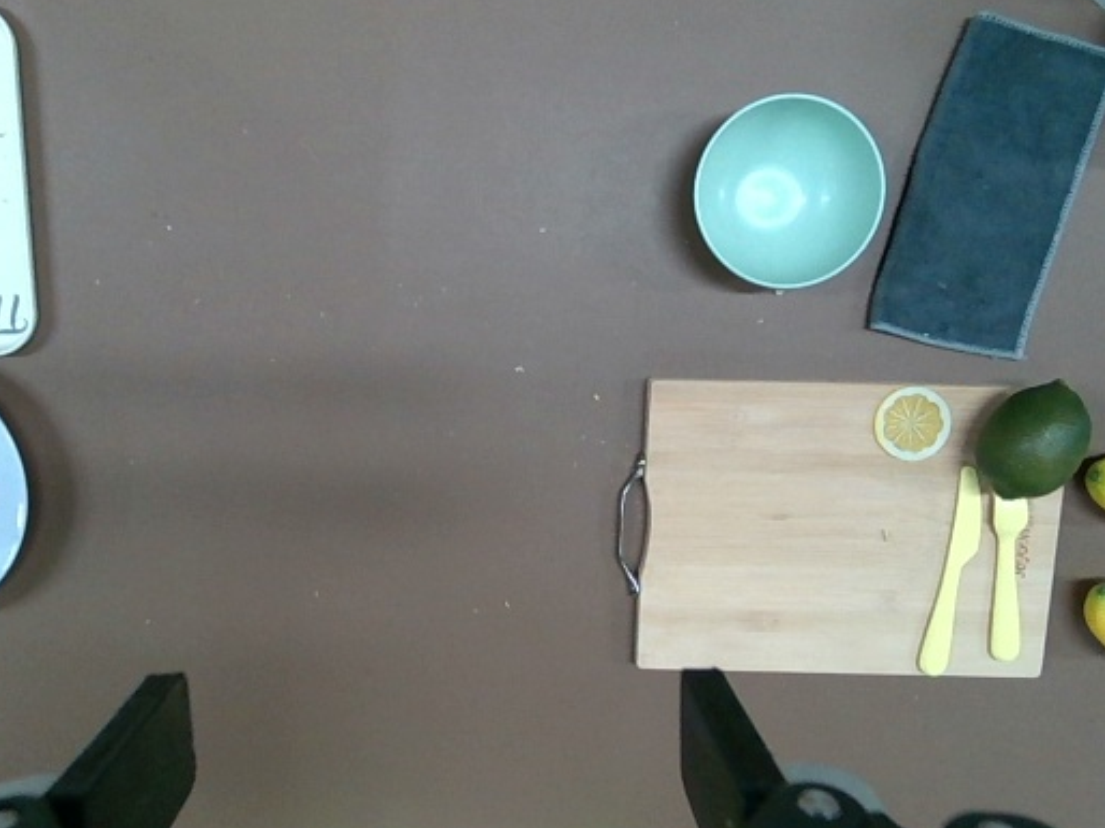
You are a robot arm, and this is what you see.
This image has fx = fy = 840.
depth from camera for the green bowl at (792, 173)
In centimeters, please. 61.3 cm
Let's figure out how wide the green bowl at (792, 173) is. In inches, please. 5.1 in
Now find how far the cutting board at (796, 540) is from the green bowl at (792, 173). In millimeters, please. 283 mm
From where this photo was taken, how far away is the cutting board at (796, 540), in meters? 0.653 m
